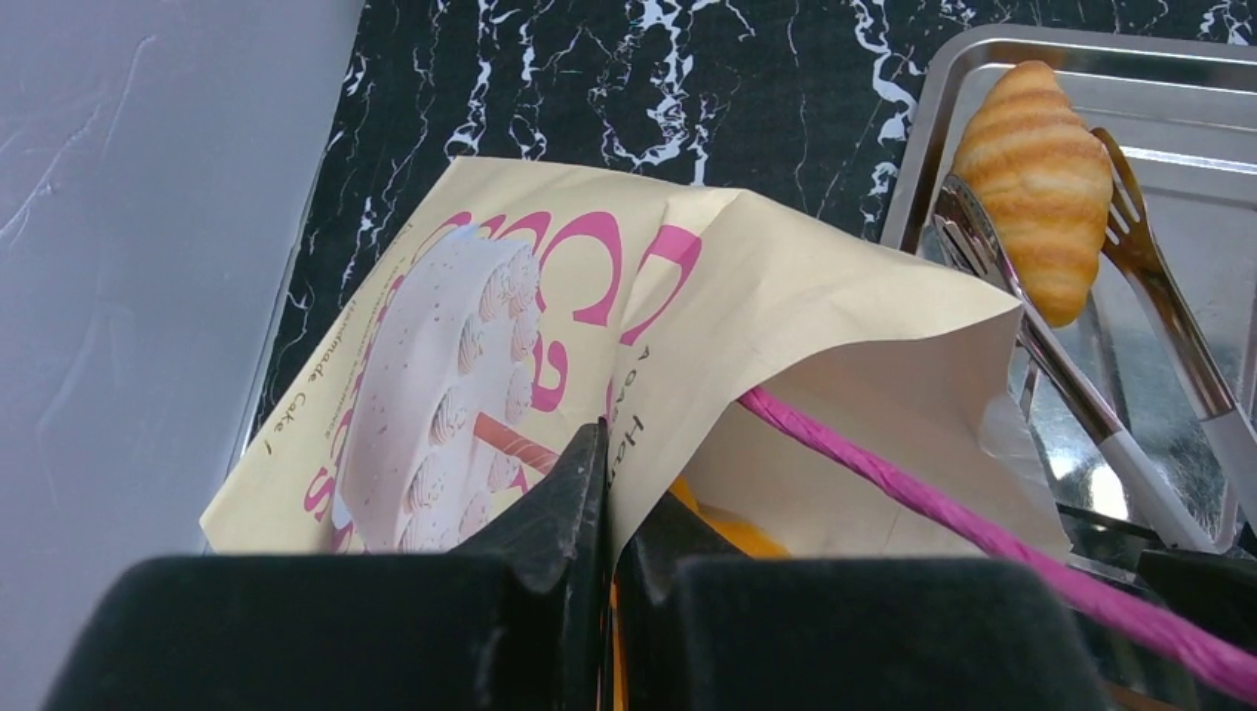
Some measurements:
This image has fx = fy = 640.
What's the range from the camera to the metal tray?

0.342 meters

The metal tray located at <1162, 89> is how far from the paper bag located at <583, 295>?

0.379 meters

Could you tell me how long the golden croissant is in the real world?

0.103 meters

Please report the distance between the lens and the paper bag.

0.156 meters

